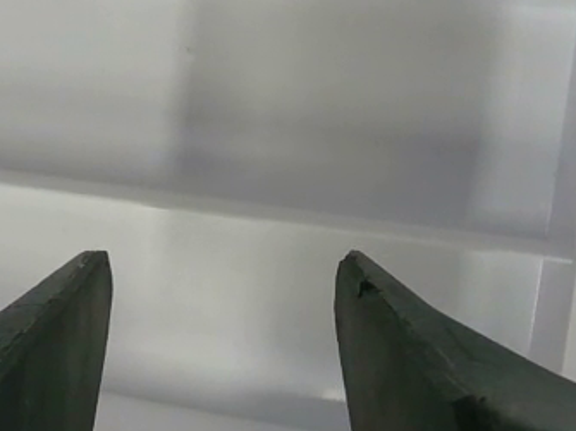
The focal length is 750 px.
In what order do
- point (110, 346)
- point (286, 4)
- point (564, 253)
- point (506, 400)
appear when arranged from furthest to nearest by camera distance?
point (110, 346) > point (286, 4) > point (564, 253) > point (506, 400)

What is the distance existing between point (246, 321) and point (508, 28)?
13.6cm

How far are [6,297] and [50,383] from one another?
19.6 centimetres

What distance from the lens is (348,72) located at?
0.846 ft

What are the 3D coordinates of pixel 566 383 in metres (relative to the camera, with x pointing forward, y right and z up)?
(0.086, 0.031, -0.019)

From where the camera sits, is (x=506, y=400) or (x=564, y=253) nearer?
(x=506, y=400)

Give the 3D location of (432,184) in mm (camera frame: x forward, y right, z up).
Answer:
(260, 49, 11)

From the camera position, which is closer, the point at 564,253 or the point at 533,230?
the point at 564,253

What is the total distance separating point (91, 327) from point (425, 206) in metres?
0.156

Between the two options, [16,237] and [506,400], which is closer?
[506,400]

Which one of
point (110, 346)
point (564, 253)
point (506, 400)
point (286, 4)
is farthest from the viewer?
point (110, 346)

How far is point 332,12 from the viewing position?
256mm

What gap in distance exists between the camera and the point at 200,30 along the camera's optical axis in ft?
0.852

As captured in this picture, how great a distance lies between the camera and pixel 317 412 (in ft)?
0.900

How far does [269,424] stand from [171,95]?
0.411ft

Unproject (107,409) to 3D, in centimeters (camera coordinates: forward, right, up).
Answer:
(27.5, -6.7, -7.2)

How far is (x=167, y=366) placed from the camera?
27.8 cm

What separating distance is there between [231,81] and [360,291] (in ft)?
0.507

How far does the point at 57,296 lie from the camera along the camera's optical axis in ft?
0.368

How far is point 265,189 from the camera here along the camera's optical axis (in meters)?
0.265

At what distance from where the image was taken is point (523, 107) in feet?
0.833

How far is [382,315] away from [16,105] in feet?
0.674

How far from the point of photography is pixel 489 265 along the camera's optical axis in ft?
0.858
